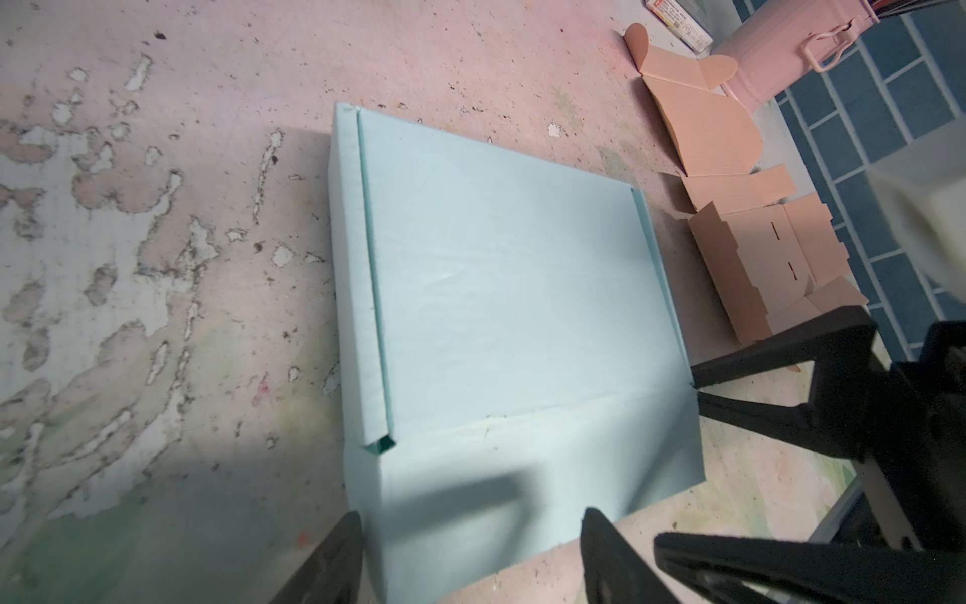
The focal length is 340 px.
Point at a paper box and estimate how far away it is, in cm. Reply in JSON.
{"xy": [521, 399], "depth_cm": 11.3}
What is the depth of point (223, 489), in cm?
10.6
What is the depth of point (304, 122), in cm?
15.0
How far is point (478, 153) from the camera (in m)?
0.138
